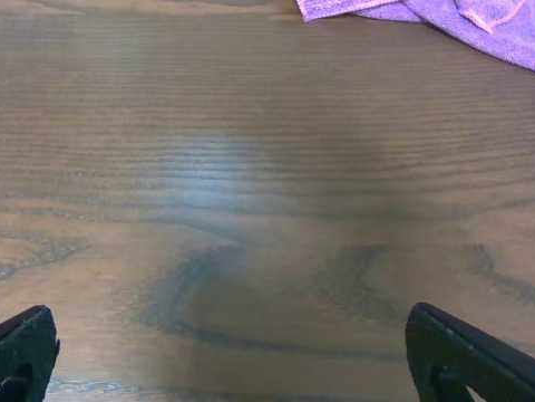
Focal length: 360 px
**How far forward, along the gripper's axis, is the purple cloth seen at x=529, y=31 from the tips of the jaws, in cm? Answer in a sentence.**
The remaining forward travel before the fingers are even with the purple cloth seen at x=529, y=31 is 21.8 centimeters.

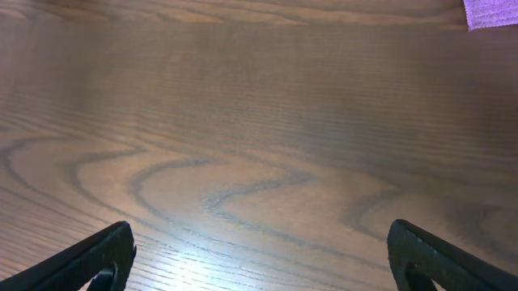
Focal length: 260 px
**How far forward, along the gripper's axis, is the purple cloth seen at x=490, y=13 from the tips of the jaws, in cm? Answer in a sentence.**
The remaining forward travel before the fingers are even with the purple cloth seen at x=490, y=13 is 21.7 centimeters.

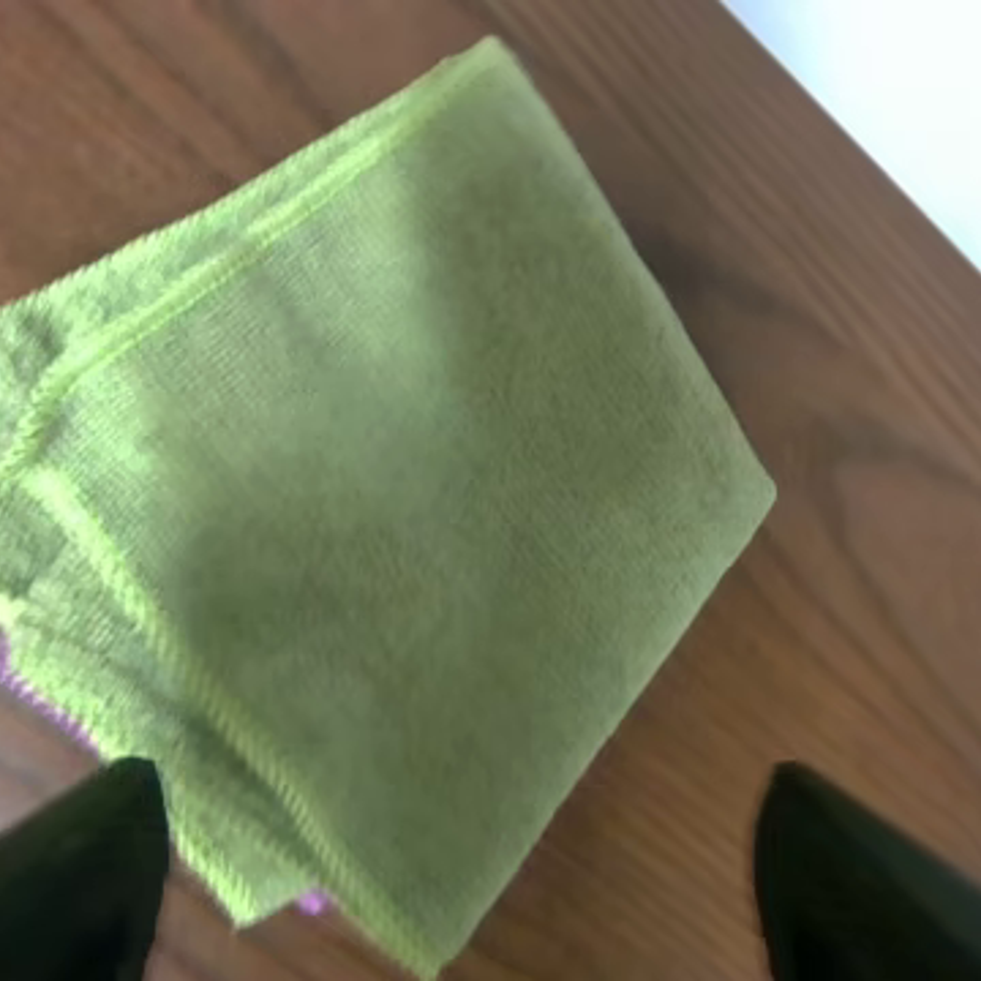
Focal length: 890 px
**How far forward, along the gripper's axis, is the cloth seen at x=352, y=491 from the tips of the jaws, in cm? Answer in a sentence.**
The remaining forward travel before the fingers are even with the cloth seen at x=352, y=491 is 7.9 centimeters.

